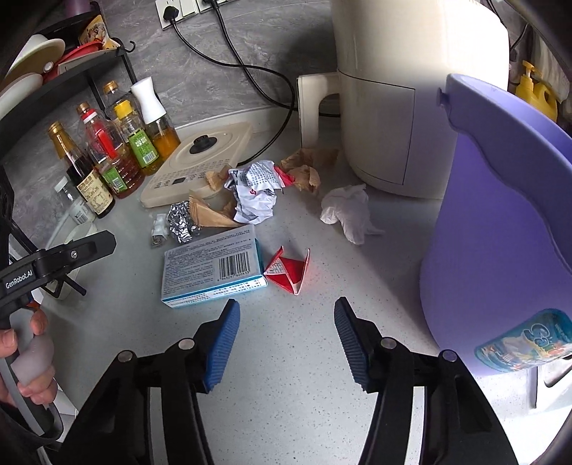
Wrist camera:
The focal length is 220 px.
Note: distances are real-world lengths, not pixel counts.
Q: How much is the distance from the spot at pixel <430, 314> to the spot at pixel <230, 266>?
A: roughly 6.7in
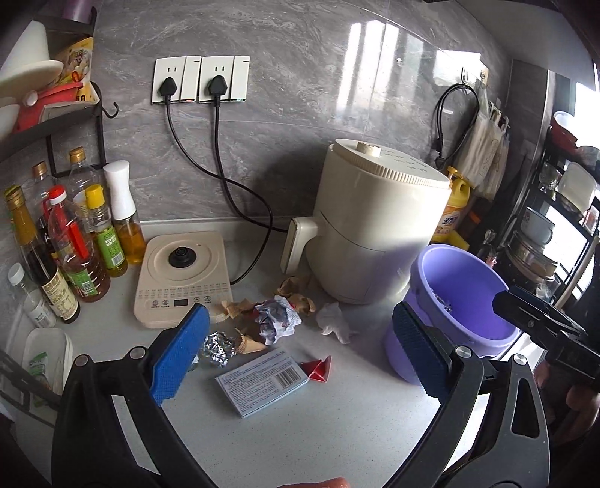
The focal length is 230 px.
Q: How much is the distance from the spot at pixel <213, 210> to the spot at pixel <392, 290>?
A: roughly 15.7in
